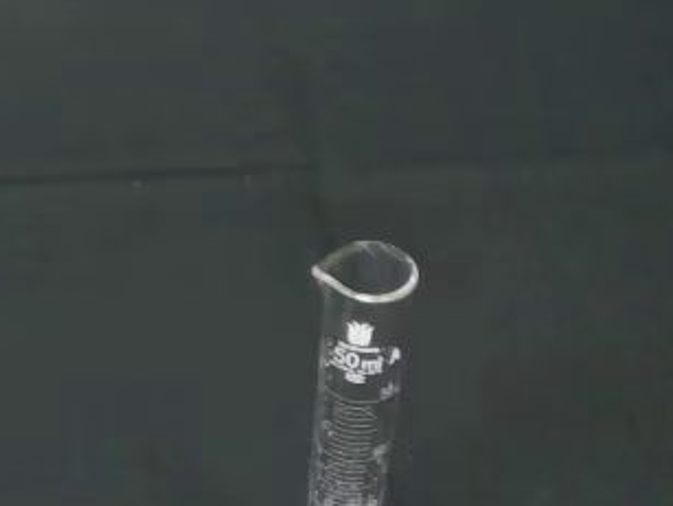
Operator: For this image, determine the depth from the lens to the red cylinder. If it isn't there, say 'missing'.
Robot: missing
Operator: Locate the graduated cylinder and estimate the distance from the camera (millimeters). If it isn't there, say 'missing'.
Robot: (345, 489), 450 millimeters
